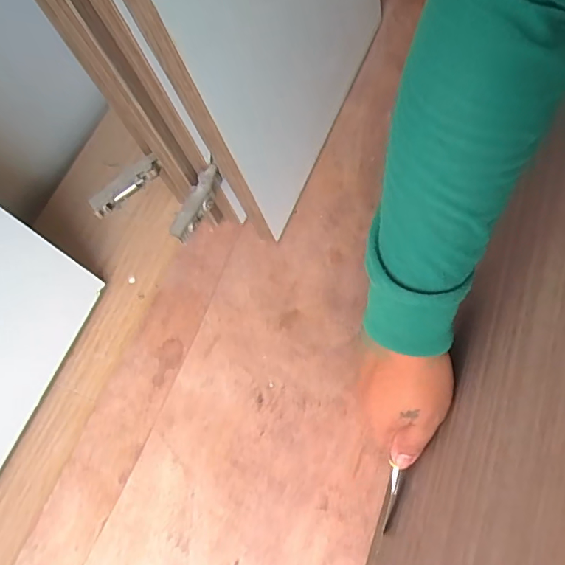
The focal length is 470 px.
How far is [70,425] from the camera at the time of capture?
0.473 metres

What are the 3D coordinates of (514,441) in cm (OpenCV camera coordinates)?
(12.8, 8.8, 26.2)

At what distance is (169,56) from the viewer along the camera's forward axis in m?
0.308

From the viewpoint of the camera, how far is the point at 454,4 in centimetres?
24.9

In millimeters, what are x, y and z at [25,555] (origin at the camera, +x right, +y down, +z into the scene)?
(-232, 247, 429)

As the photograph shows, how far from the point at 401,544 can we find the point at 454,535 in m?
0.101

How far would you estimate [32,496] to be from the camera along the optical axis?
1.474ft

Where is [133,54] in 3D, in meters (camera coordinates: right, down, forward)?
(-0.105, -0.160, 0.334)

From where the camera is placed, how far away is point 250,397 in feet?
1.559

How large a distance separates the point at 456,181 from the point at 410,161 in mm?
31

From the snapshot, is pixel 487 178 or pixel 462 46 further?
pixel 487 178

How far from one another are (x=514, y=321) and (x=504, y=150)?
0.366 ft

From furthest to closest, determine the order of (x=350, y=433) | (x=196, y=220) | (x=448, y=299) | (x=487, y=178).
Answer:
(x=350, y=433), (x=196, y=220), (x=448, y=299), (x=487, y=178)

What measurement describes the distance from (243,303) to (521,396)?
0.973 ft

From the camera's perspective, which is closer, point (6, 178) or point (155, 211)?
point (155, 211)

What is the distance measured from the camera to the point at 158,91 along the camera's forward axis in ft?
1.196

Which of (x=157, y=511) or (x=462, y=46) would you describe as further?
(x=157, y=511)

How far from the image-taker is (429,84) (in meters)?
0.275

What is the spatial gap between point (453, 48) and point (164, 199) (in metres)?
0.377

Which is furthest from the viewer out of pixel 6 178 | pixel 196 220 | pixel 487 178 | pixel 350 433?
pixel 6 178

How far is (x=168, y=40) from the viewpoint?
0.296m

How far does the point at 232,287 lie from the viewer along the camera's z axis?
0.517 meters

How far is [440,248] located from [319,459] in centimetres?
24.8
